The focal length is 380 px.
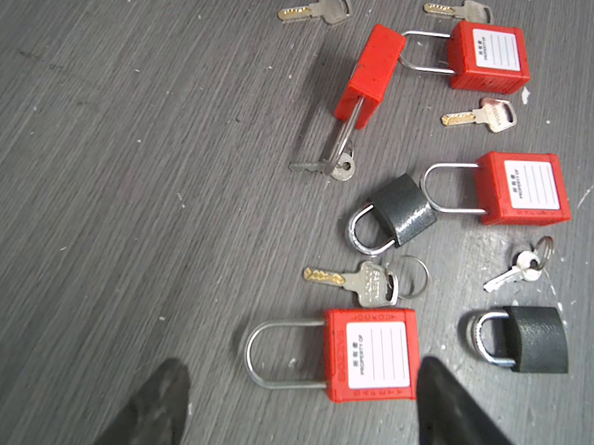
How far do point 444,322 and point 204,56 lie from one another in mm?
209

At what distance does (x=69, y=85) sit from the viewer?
222mm

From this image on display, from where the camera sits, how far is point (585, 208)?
24.7cm

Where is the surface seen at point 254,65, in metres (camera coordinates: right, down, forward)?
(-0.027, -0.097, 0.238)

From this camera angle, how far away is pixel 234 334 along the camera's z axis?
0.687ft

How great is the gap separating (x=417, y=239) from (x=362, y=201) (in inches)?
1.51

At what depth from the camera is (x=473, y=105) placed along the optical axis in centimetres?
25.2

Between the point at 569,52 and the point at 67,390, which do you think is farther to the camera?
the point at 569,52

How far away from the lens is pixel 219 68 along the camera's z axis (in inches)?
9.24

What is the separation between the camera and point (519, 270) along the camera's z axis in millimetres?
232

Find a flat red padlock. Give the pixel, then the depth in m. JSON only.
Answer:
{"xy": [372, 354], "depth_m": 0.196}

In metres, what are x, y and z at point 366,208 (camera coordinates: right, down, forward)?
(0.041, -0.009, 0.222)

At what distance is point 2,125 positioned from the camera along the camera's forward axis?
21.3 cm

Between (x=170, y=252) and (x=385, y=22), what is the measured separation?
0.668ft

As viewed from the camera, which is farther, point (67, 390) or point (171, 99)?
point (171, 99)

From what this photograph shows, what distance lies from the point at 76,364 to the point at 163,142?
0.380 feet

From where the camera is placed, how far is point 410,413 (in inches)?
8.40
